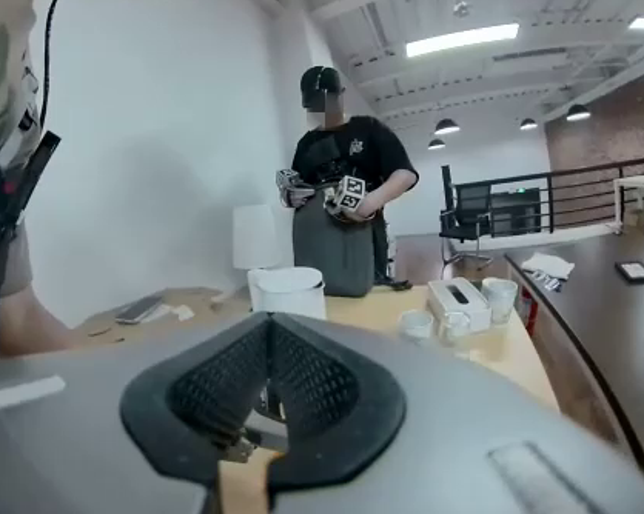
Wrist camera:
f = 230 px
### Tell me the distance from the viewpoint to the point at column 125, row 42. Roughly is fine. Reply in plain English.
About 37cm from the camera.

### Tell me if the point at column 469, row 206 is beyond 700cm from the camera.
nope

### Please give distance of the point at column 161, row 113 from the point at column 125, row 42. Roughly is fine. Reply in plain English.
Somewhere around 30cm.

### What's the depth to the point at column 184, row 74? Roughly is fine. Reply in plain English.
Roughly 62cm from the viewpoint.

